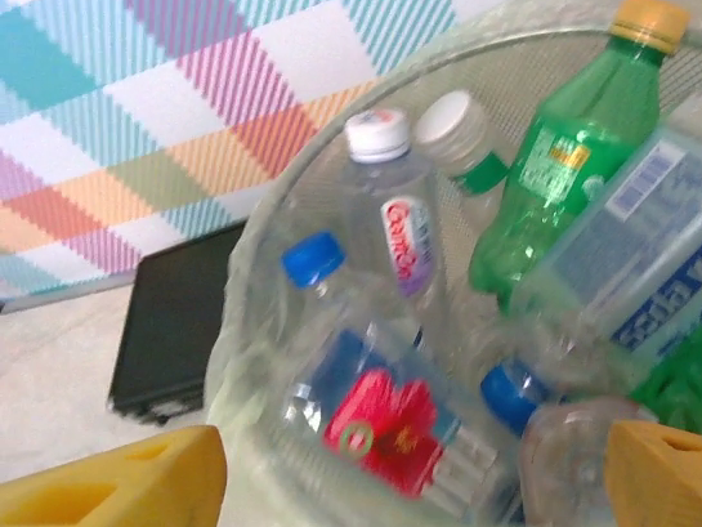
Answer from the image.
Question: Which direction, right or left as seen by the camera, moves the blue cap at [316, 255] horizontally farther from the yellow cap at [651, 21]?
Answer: left

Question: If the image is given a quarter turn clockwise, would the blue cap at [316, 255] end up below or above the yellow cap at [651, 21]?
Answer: above

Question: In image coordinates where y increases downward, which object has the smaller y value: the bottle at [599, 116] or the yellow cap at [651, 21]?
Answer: the yellow cap

